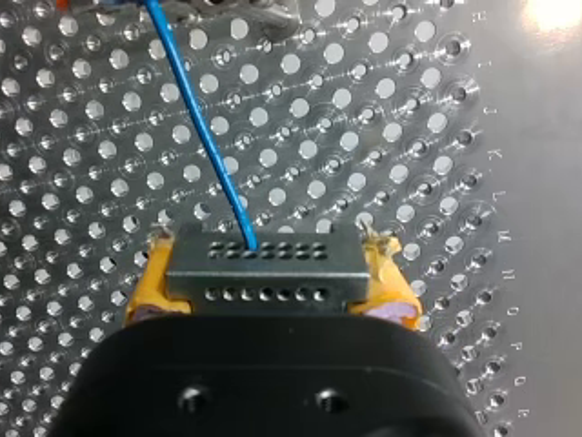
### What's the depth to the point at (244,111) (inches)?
It's about 10.6 in away.

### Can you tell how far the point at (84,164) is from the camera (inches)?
Roughly 11.1 in.

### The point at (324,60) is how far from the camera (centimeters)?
About 26.1 cm from the camera.

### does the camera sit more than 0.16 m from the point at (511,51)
Yes.

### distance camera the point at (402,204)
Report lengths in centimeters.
I'd estimate 28.4 cm.

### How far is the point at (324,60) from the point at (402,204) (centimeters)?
Just about 8.2 cm.

